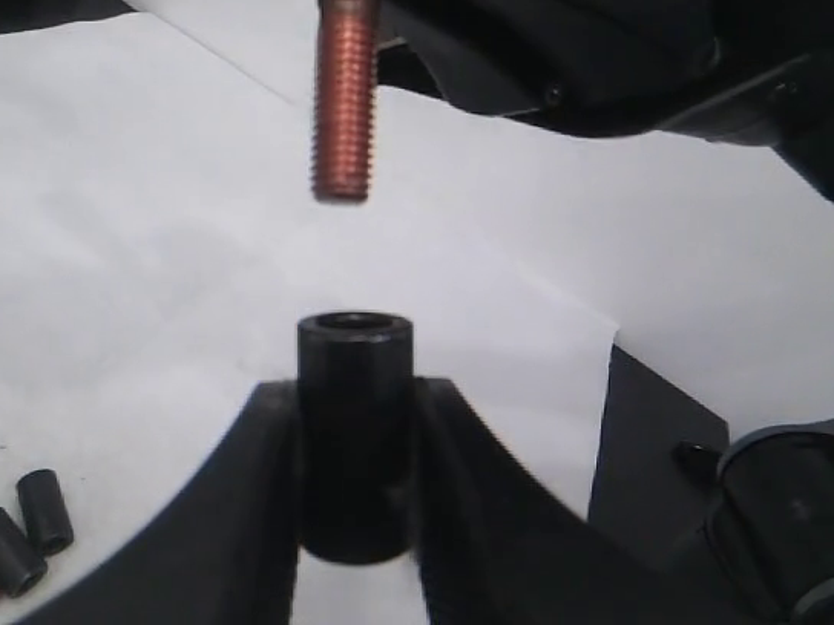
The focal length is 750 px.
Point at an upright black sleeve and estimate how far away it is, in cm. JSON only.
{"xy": [357, 461], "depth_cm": 10.5}
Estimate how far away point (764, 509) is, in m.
0.371
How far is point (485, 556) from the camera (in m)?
0.070
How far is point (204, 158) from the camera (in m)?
0.638
